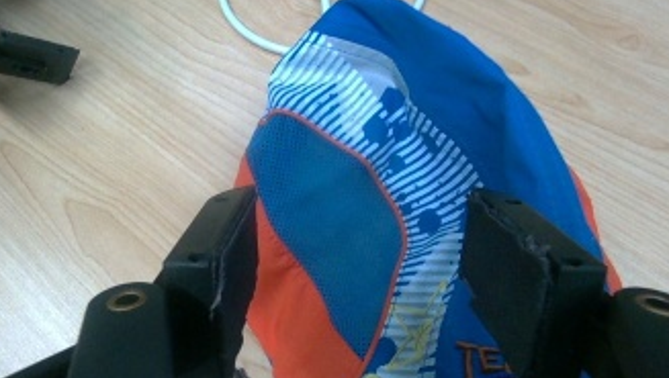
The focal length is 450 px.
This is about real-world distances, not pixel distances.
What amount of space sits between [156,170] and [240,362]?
0.365 feet

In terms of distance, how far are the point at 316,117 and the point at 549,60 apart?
0.537 ft

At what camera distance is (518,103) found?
13.6cm

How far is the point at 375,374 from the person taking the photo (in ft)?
0.529

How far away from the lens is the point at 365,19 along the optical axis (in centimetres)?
18.9

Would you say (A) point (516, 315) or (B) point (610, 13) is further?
(B) point (610, 13)

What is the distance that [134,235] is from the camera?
0.219 meters

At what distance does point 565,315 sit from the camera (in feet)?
0.235

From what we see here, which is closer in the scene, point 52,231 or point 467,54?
point 467,54

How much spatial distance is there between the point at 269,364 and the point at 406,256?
78 millimetres

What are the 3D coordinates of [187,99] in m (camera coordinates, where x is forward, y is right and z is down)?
(0.258, -0.086, -0.053)

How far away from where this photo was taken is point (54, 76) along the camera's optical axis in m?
0.249

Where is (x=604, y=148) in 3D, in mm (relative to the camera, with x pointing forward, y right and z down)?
(247, 146, -22)

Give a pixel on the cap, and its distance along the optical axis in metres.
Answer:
(395, 203), 0.199 metres

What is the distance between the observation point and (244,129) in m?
0.249

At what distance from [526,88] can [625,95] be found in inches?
2.20

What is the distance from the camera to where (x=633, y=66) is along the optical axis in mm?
271

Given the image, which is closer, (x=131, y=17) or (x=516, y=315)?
(x=516, y=315)
